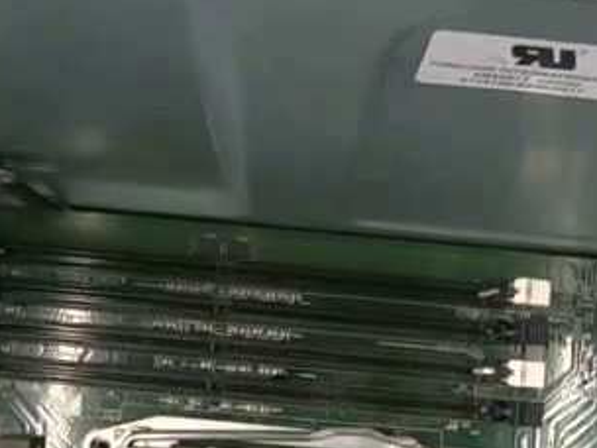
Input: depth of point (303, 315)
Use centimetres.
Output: Approximately 20.6 cm.
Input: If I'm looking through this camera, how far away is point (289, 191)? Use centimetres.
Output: It's roughly 18.4 cm from the lens.
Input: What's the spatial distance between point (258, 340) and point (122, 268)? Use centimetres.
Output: Approximately 4.1 cm.
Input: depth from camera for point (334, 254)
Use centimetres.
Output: About 21.0 cm.
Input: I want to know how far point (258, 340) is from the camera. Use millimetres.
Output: The depth is 204 mm.
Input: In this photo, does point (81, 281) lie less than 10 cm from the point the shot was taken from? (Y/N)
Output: N
